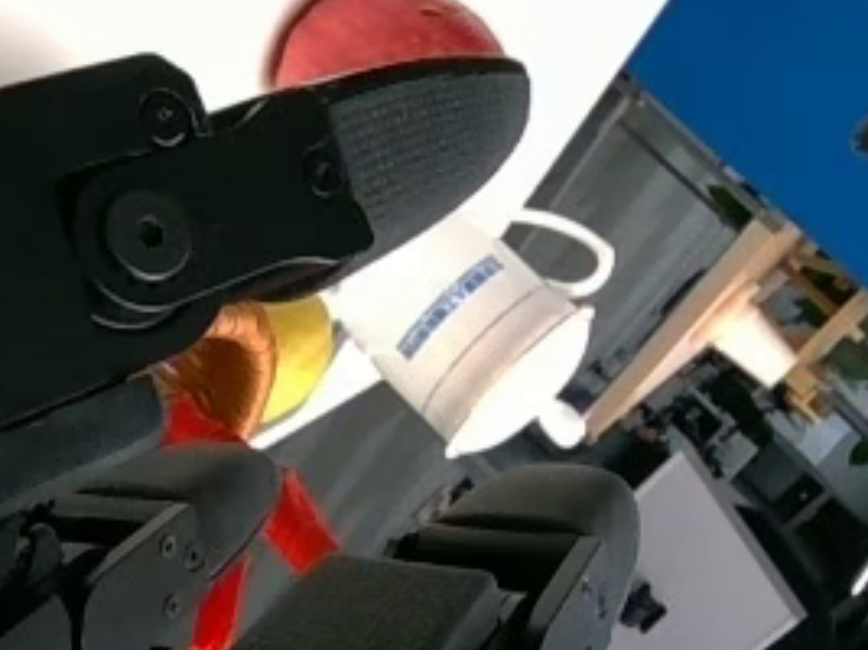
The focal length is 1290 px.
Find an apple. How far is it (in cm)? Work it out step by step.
Location: (385, 17)
Opposite edges: (273, 36), (469, 7)
Span in the image = √((469 − 273)² + (36 − 7)²) = 198 px
Real span ≈ 6.5 cm
Distance from the camera = focal length × real span ÷ span in the image = 1290 × 6.5 ÷ 198 = 42.3 cm
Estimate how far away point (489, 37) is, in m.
0.423
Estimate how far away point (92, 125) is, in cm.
8.2
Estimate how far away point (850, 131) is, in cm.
119.2
